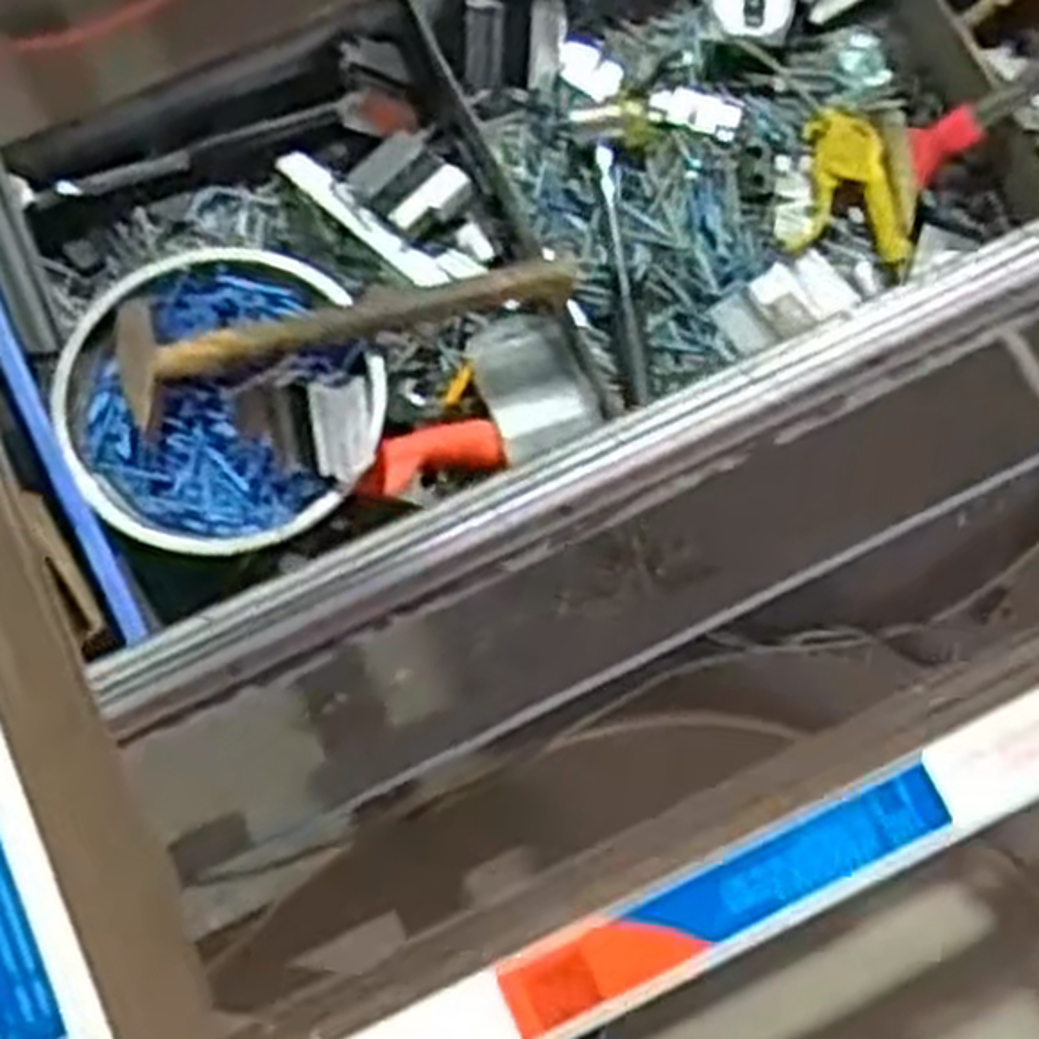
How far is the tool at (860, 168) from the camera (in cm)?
104.8
